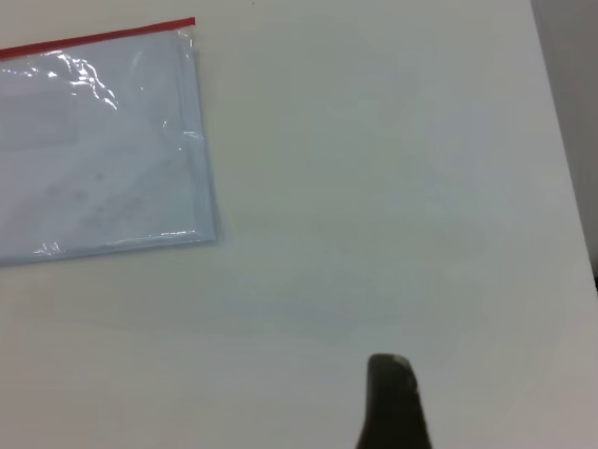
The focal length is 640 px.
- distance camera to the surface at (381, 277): 51.4 cm
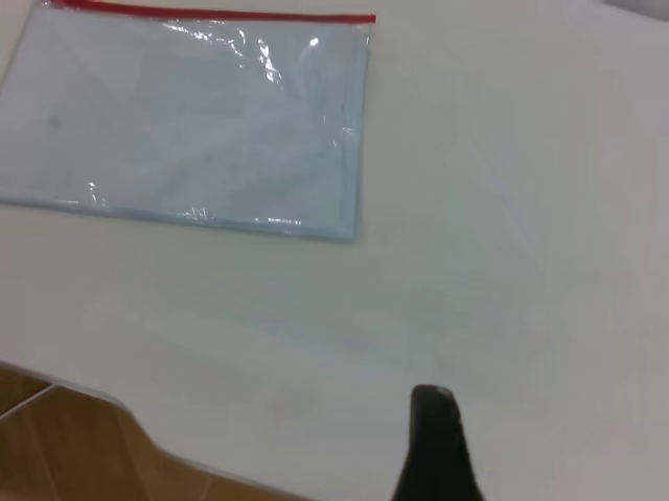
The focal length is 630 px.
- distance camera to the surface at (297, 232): 52.0 cm
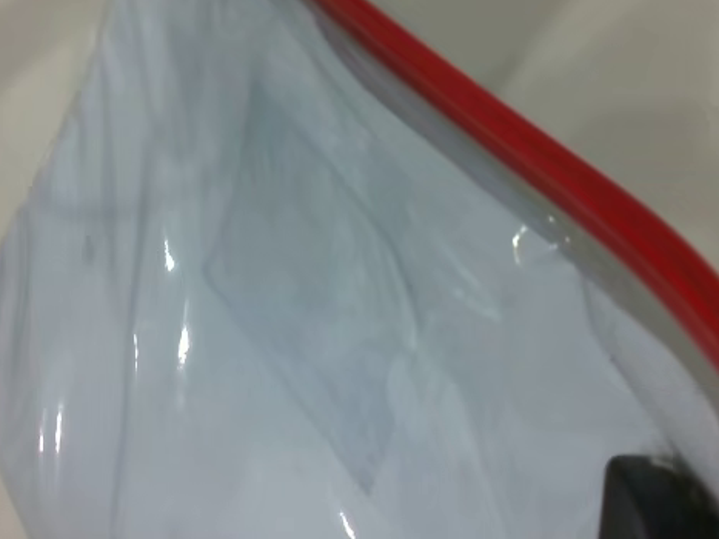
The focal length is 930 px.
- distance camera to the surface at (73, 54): 38.3 cm
